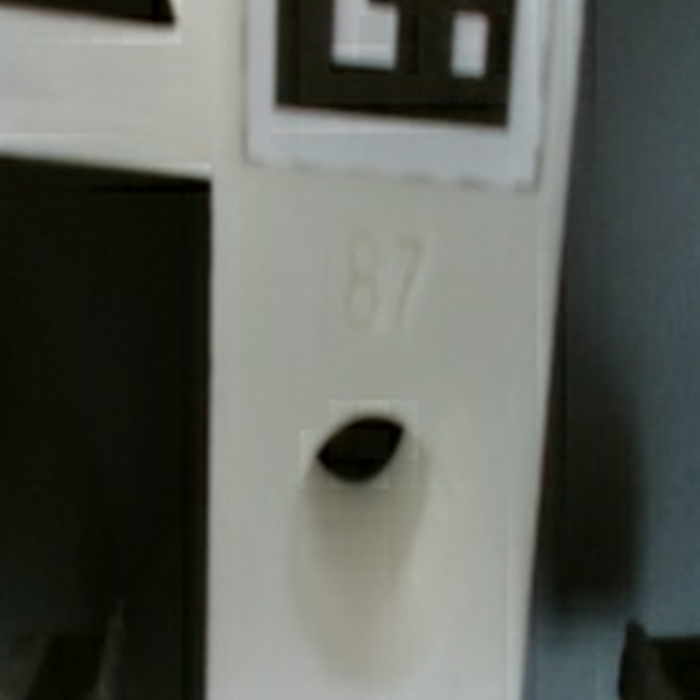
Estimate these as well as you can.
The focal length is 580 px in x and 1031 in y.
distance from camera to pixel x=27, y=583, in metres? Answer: About 0.086 meters.
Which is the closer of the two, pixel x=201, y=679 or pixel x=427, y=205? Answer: Pixel x=427, y=205.
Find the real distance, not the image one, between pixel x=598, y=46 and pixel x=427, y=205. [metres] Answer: About 0.040 meters.
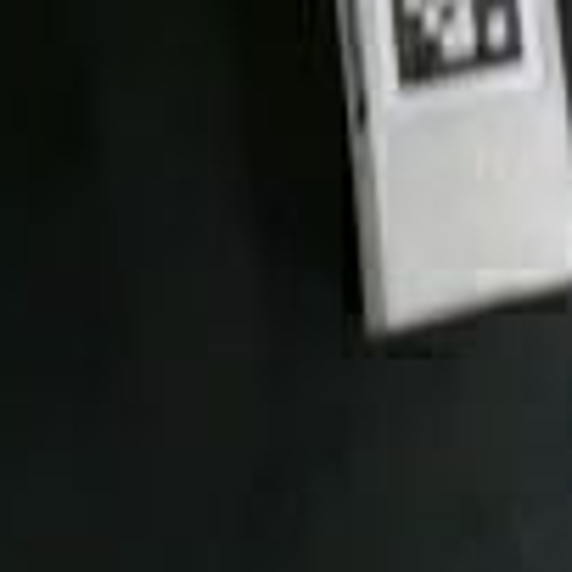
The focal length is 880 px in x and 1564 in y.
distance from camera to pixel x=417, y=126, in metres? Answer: About 0.135 meters.
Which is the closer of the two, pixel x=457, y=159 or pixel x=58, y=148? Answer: Pixel x=457, y=159.
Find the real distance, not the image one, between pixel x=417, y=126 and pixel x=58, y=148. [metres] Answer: About 0.071 meters.
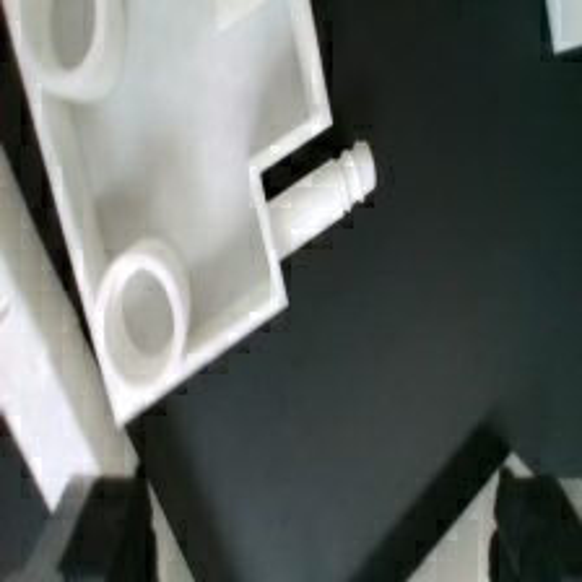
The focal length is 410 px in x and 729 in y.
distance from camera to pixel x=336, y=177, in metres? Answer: About 0.173 meters.
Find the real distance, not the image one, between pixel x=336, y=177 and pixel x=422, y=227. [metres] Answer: About 0.052 meters.
